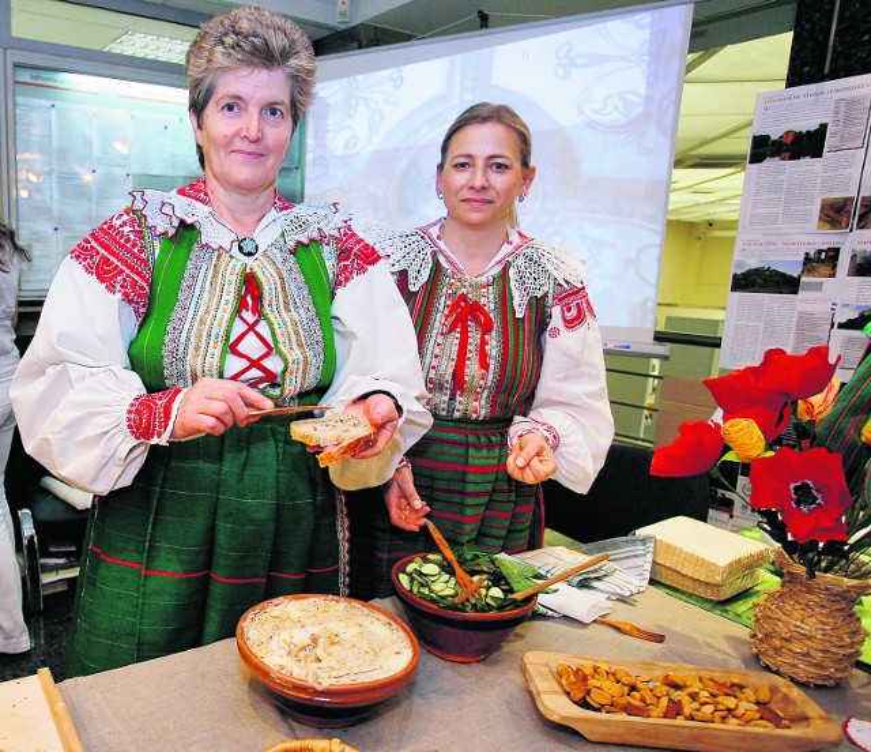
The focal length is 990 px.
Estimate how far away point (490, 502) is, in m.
1.886
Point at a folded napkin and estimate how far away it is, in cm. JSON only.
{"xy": [606, 574], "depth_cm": 161.6}
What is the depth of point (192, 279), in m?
1.522
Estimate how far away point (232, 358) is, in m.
1.530
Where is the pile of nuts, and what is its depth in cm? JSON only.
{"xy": [671, 696], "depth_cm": 124.1}
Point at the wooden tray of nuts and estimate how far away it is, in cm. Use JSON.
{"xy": [675, 703], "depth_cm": 122.9}
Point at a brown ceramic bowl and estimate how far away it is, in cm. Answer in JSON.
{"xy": [327, 691], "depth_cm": 112.0}
